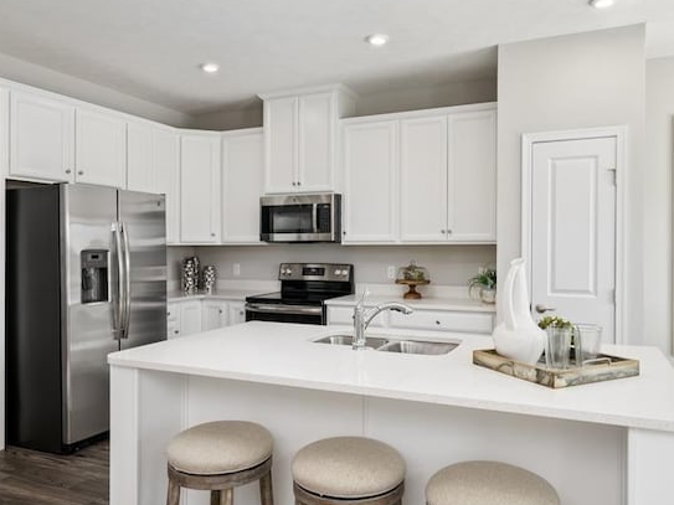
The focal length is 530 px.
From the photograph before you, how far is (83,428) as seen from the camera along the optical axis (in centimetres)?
343

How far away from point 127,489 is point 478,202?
2849mm

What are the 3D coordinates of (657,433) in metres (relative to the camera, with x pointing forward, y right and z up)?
(1.29, 0.80, -0.45)

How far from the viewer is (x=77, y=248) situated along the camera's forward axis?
11.1ft

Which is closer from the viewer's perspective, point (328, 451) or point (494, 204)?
point (328, 451)

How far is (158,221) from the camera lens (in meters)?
4.01

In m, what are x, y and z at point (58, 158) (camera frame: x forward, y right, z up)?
(3.73, -1.91, 0.65)

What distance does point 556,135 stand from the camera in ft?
10.7

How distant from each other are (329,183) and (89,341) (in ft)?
6.83

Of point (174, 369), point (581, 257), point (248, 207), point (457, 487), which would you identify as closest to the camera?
point (457, 487)

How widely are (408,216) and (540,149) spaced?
113cm

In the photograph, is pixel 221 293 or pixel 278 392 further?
pixel 221 293

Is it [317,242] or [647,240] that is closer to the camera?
[647,240]

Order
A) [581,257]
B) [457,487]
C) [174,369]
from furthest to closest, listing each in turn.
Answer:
[581,257] > [174,369] > [457,487]

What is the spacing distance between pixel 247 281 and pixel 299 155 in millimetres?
1453

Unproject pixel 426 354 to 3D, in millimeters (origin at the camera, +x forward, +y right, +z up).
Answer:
(2315, 393, -446)

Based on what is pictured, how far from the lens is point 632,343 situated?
315 cm

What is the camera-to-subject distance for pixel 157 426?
219 centimetres

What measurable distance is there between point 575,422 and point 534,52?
100 inches

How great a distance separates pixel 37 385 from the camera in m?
3.42

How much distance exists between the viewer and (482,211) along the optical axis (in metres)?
3.83

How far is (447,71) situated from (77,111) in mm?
2708

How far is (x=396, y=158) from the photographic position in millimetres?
4135
